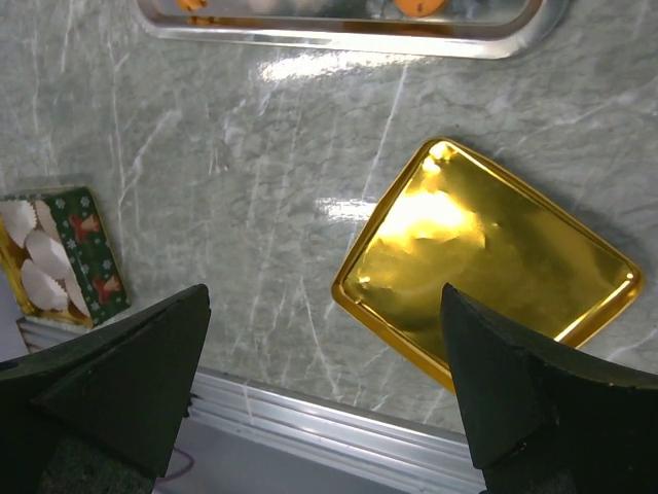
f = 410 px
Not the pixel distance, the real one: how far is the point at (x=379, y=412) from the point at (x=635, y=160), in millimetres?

314 millimetres

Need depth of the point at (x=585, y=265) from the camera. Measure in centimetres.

27.8 centimetres

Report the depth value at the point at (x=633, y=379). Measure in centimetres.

6.5 centimetres

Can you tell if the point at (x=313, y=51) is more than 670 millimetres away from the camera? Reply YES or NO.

NO

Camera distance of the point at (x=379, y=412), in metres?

0.415 metres

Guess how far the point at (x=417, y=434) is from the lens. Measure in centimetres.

40.3 centimetres

